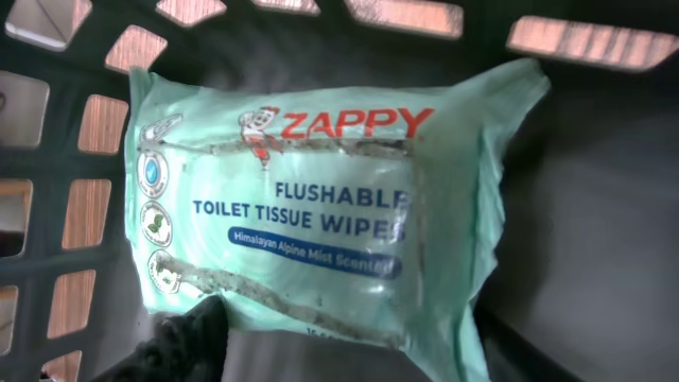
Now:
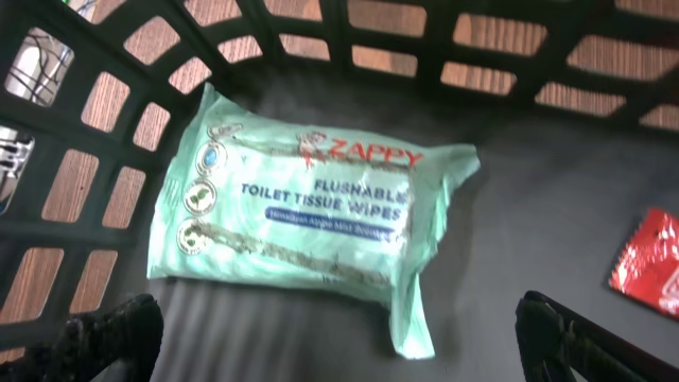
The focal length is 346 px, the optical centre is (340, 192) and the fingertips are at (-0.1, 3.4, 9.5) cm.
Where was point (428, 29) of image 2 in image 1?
out of view
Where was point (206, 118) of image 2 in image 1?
[141, 116]
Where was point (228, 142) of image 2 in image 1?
[165, 147]
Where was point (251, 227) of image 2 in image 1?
[218, 256]
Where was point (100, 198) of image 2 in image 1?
[49, 224]
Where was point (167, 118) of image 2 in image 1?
[124, 108]
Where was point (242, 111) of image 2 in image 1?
[189, 93]
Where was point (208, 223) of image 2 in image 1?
[171, 260]
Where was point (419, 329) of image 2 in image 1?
out of view
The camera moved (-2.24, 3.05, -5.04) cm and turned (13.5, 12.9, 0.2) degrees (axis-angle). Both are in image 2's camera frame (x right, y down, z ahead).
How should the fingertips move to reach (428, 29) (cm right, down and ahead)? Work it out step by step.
Match in image 1: out of view, so can't triangulate
Depth by eye ≈ 11.4 cm
Right of the camera = (x - centre x) * depth / focal length = (428 - 340) * 11.4 / 346 = 2.9 cm
Down from the camera = (y - centre y) * depth / focal length = (29 - 192) * 11.4 / 346 = -5.4 cm
Offset = (right, down, depth) - fingertips = (2.9, -5.4, 11.4) - (-0.1, 3.4, 9.5) = (3.0, -8.8, 1.9) cm
Between the fingers? no
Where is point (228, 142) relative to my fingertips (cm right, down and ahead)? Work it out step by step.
Match in image 1: (165, 147)
Lens distortion: small
Without the rotation = (165, 147) rotated by (-13.5, -12.9, -0.2) degrees = (53, 230)
Parallax in x = 53 - 228 = -175 px
Pixels from centre = 53 - 340 = -287 px
Depth = (focal length * move right - pixels from centre * move ahead) / parallax = (346 * (-2.24) - (-287) * (-5.04)) / (-175) = (-775.04 - 1446.48) / (-175) = -2221.52 / (-175) = 12.7 cm
Right of the camera = (x - centre x) * depth / focal length = (228 - 340) * 12.7 / 346 = -4.1 cm
Down from the camera = (y - centre y) * depth / focal length = (142 - 192) * 12.7 / 346 = -1.8 cm
Offset = (right, down, depth) - fingertips = (-4.1, -1.8, 12.7) - (-0.1, 3.4, 9.5) = (-4.0, -5.2, 3.2) cm
Between the fingers? no
